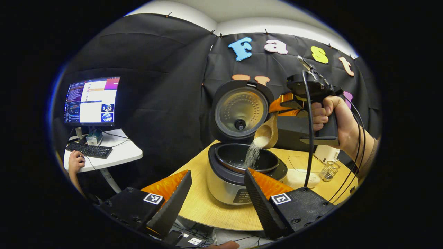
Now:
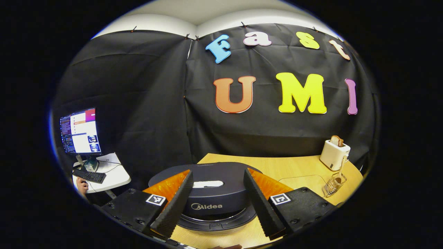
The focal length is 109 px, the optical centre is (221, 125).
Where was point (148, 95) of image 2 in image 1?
[170, 77]
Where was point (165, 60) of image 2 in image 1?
[191, 49]
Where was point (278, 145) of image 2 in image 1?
[280, 137]
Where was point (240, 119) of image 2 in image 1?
hidden
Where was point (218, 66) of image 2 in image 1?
[238, 64]
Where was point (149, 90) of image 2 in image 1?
[171, 72]
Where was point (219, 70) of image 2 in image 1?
[238, 66]
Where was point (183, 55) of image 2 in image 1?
[206, 47]
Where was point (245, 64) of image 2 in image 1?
[262, 66]
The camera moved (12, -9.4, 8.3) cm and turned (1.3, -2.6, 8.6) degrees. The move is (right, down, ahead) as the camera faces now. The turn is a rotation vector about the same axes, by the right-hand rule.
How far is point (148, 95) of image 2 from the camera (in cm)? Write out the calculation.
In image 1: (170, 77)
Lens distortion: too large to triangulate
Depth ≈ 66.5 cm
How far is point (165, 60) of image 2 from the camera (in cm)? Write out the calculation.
In image 1: (191, 49)
Lens distortion: too large to triangulate
Depth ≈ 70.3 cm
